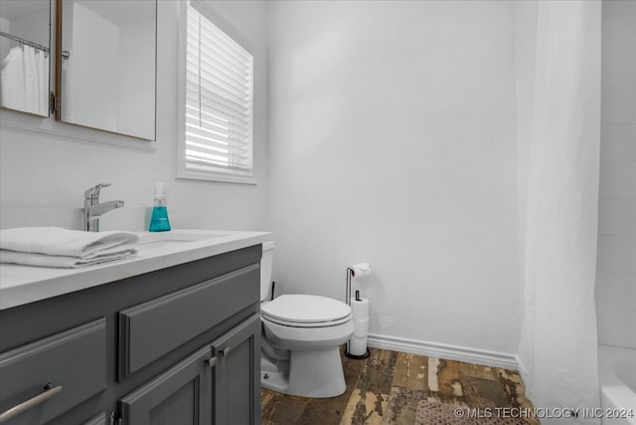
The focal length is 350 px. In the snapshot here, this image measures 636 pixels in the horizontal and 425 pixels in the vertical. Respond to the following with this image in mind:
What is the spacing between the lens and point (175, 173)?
1635mm

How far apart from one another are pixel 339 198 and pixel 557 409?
1.52 meters

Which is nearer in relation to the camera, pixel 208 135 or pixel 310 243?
pixel 208 135

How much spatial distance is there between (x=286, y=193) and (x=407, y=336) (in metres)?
1.24

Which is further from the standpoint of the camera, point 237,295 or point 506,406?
point 506,406

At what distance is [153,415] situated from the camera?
0.79 meters

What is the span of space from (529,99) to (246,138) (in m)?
1.62

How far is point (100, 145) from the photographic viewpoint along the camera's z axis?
127cm

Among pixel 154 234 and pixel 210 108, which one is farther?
pixel 210 108

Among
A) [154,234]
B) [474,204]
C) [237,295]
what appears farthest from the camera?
[474,204]

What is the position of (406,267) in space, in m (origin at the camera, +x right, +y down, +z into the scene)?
(0.56, 0.34, 2.18)

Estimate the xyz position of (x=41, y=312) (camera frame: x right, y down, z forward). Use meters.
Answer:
(-0.45, 0.16, 0.56)

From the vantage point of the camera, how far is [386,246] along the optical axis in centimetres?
222

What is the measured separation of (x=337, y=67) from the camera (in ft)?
7.55

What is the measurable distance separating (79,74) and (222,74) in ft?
3.00

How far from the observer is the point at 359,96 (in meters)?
2.26

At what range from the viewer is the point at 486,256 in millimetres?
2027

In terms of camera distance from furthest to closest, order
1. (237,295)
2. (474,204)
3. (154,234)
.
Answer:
(474,204), (154,234), (237,295)

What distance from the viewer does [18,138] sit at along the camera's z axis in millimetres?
1019

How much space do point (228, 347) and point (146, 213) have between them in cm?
74

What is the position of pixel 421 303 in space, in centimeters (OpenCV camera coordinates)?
(65, 56, 215)

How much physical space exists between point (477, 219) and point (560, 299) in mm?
706

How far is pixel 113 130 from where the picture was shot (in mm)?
1299
